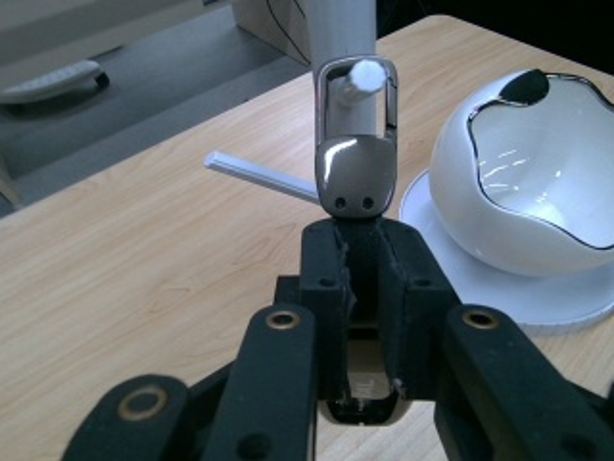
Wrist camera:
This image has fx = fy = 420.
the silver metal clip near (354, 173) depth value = 0.110 m
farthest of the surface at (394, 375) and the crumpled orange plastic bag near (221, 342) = no crumpled orange plastic bag in this image
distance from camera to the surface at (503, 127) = 0.290 m
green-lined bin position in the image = green-lined bin not found
